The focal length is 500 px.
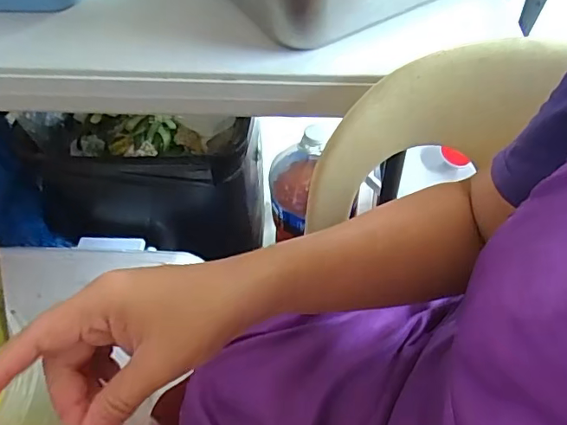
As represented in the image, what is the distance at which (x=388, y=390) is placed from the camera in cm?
44.2

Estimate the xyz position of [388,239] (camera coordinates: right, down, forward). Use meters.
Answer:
(0.073, 0.017, 0.336)

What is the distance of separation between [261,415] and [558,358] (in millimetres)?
331

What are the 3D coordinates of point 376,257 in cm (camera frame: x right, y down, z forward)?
(6.4, 2.9, 33.1)

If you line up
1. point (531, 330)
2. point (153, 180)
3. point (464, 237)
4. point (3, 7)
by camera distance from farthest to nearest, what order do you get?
1. point (153, 180)
2. point (3, 7)
3. point (464, 237)
4. point (531, 330)

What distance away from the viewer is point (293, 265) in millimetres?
293

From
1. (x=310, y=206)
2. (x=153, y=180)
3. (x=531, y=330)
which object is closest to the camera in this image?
(x=531, y=330)

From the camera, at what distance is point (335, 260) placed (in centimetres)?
31.4

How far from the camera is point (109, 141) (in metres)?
0.741

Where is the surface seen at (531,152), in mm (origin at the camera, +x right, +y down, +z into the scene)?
(149, -36, 281)

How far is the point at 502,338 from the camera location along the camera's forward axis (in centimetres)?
19.6

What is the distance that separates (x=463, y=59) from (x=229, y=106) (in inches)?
7.98

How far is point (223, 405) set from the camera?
18.52 inches

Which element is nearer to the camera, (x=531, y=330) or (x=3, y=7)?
(x=531, y=330)

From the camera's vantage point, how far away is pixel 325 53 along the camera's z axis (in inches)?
17.16

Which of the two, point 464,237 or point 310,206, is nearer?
point 464,237

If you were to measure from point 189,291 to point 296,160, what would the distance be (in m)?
0.704

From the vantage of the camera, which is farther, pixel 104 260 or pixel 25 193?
pixel 25 193

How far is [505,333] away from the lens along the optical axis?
0.635ft

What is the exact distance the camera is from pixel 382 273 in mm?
334

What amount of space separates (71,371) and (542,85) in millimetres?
374

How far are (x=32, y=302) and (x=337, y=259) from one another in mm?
515

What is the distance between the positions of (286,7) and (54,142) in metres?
0.484
